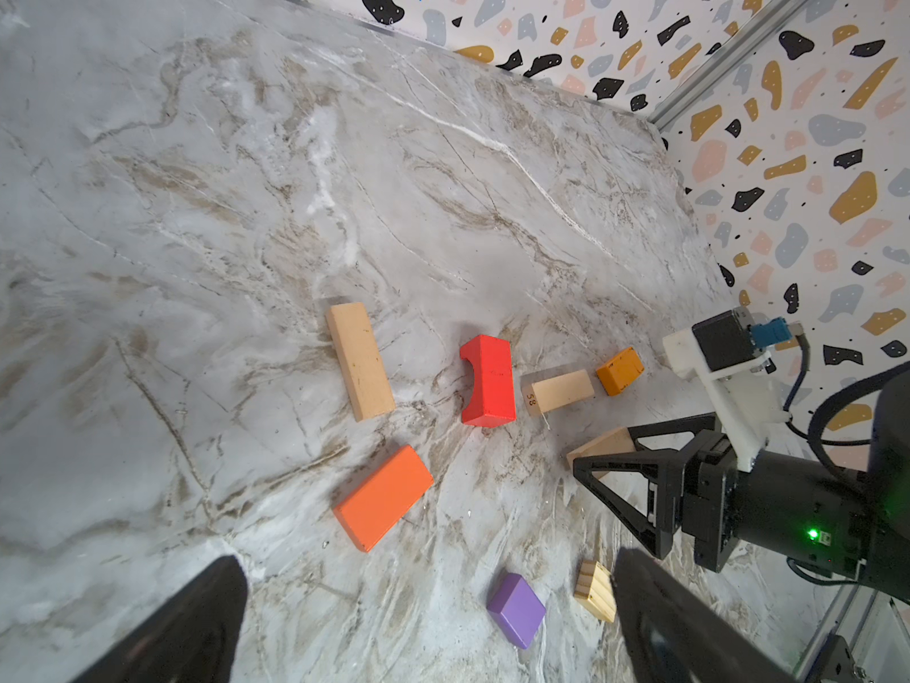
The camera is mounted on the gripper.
Operator: In a Cartesian frame with y pointing up over the image, would subtracting the y of the red block located at [489, 411] from the y of the purple cube located at [516, 608] give a positive or negative number?
Robot: negative
Operator: Starting your eye at the purple cube located at [516, 608] in the image and moving it to the orange block located at [372, 508], does your gaze move right or left?
Robot: left
Operator: Facing the camera, which way do I nudge the orange block located at [372, 508] so it gets nearer the purple cube located at [516, 608], my left or right?
Robot: left
